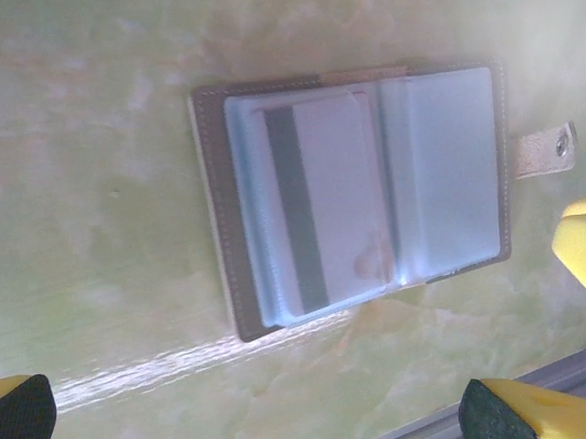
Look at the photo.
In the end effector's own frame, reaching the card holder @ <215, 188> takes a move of 18 millimeters left, 8 millimeters up and 89 millimeters forward.
